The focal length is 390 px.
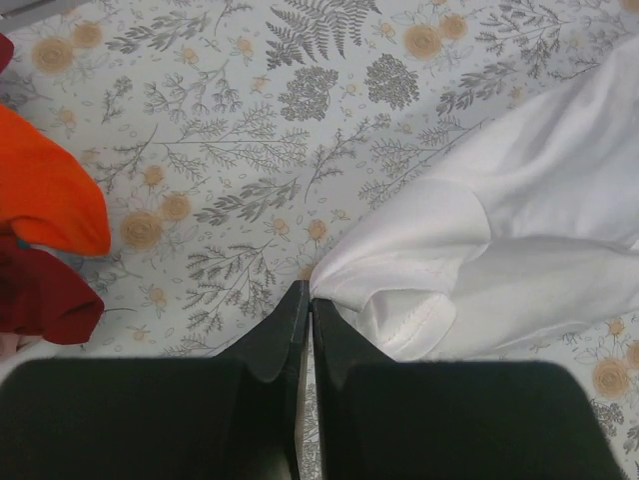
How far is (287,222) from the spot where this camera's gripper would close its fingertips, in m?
0.25

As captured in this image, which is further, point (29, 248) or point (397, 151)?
point (397, 151)

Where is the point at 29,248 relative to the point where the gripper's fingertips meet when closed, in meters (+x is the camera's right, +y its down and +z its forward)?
(-0.194, -0.015, 0.119)

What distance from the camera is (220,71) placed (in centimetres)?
40.5

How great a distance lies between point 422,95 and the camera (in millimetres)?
419

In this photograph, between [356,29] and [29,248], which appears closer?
[29,248]

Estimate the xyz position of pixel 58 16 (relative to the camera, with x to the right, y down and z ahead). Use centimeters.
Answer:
(-26.1, -23.4, 39.9)

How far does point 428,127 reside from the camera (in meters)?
0.42

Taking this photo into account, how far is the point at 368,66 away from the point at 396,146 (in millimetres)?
92

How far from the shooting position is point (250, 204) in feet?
1.30

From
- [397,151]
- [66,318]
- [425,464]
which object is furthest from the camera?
[397,151]

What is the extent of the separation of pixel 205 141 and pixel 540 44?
0.39 meters

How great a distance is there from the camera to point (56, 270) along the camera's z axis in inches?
10.40

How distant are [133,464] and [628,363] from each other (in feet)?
1.73

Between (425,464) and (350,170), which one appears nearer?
(425,464)

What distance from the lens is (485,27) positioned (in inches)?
16.99

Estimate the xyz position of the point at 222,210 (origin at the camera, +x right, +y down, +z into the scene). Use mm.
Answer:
(-90, -33, 393)

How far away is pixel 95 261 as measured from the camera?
38.0 centimetres

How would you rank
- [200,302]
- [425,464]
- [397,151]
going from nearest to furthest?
1. [425,464]
2. [200,302]
3. [397,151]

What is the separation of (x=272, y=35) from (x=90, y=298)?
1.037 feet

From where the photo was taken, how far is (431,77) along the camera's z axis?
0.42 m

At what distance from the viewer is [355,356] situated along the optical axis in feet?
0.26

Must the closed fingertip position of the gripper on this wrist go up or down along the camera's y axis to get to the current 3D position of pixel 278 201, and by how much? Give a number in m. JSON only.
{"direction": "up", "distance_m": 0.061}

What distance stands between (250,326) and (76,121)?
270mm

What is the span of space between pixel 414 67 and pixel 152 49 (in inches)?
10.94

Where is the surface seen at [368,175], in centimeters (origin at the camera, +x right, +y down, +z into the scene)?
(5.9, -7.1, 40.7)

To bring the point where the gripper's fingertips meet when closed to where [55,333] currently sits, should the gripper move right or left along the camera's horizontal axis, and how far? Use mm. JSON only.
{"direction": "left", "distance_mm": 173}
